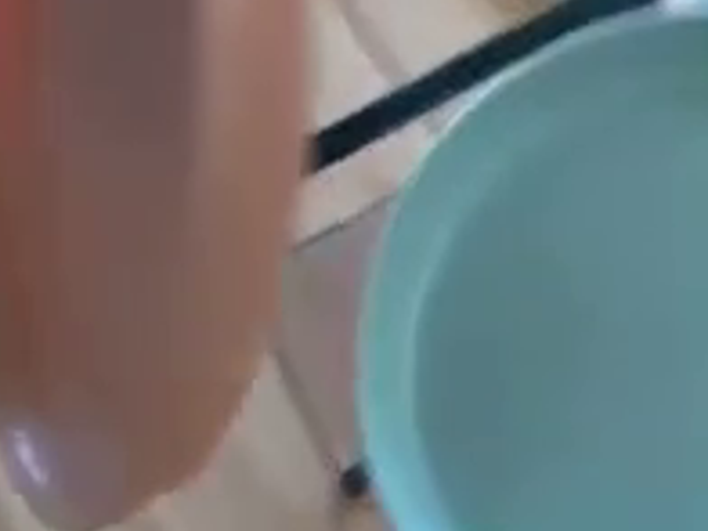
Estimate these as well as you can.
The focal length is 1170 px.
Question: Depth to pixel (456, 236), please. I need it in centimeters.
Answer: 29.3 cm

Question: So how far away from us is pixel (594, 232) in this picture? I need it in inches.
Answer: 11.4 in

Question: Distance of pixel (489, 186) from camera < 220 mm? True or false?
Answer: false

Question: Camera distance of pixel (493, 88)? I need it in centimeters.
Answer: 29.6 cm

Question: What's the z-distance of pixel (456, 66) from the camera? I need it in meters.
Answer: 0.304 m

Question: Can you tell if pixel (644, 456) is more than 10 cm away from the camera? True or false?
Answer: true

